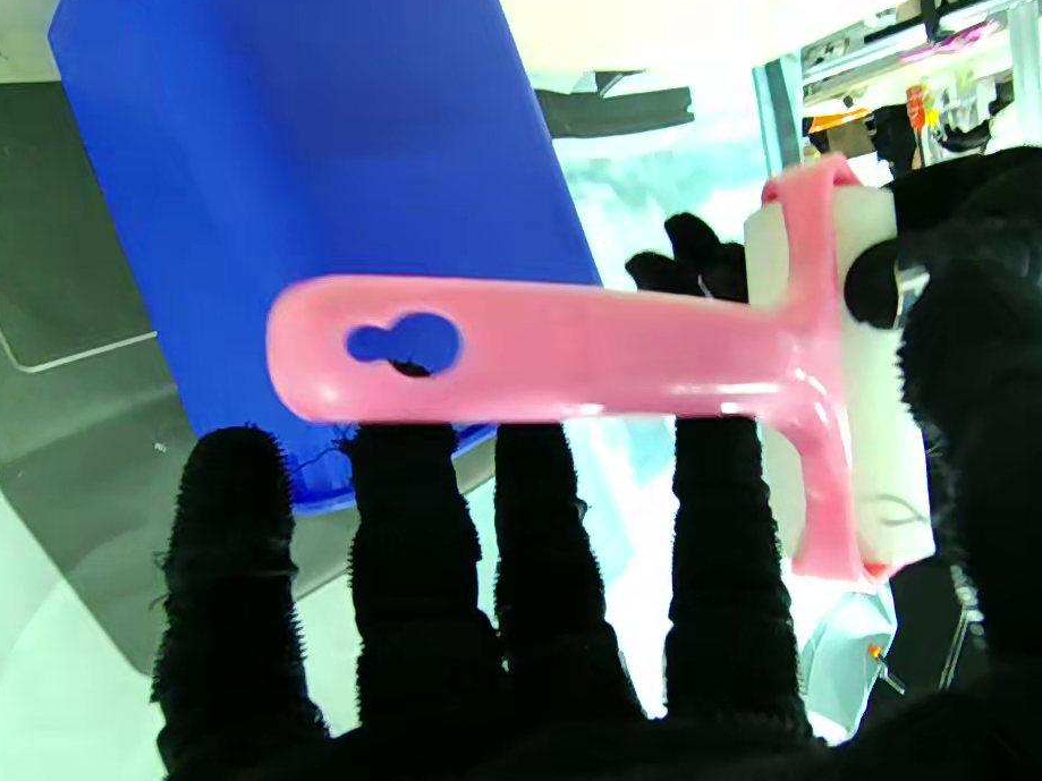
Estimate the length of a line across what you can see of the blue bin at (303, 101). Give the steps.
Actual span ≈ 22.9 cm
Edge pixels: (132, 265), (538, 113)
Span in pixels = √((538 - 132)² + (265 - 113)²) = 434 px
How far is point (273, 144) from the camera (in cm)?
24.0
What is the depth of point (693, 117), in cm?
98.0
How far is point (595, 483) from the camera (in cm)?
70.0
